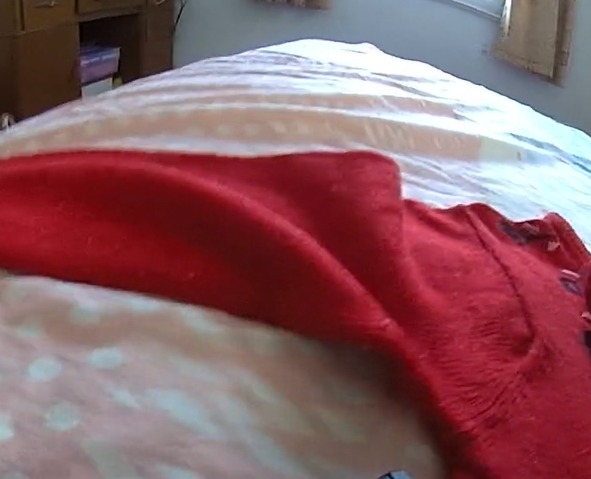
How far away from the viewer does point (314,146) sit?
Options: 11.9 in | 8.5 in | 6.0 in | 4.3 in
11.9 in

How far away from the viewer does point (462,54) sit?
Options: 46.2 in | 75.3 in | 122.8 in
75.3 in

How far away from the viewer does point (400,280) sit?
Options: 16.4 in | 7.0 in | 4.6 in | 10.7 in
7.0 in

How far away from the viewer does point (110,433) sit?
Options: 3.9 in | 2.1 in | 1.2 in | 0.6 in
3.9 in

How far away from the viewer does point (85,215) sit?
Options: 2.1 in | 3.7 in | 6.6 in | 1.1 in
6.6 in

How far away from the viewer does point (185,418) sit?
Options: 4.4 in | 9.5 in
4.4 in

